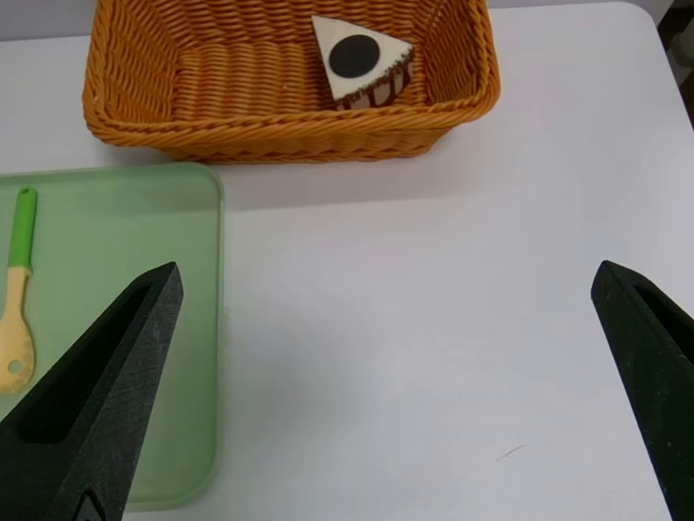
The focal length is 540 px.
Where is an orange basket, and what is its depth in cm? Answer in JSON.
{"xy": [207, 90], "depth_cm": 47.9}
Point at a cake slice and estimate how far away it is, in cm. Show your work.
Pixel: (365, 55)
Edge pixels: (324, 62), (412, 58)
Span in pixels = √((412 - 324)² + (62 - 58)²) = 88 px
Real span ≈ 6.8 cm
Depth = focal length · real span / span in pixels = 540 · 6.8 / 88 = 41.7 cm
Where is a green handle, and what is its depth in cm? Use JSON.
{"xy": [26, 196], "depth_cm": 43.9}
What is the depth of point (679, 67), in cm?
89.9
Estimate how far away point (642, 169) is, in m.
0.45
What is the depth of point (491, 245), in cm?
42.8
